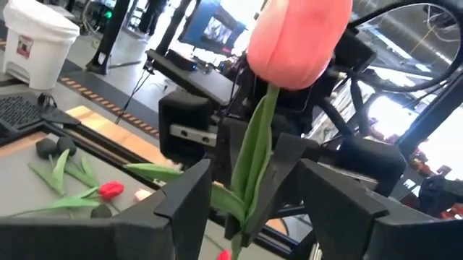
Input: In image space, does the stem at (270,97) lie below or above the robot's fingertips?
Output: above
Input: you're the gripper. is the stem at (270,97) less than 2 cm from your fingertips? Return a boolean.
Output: false
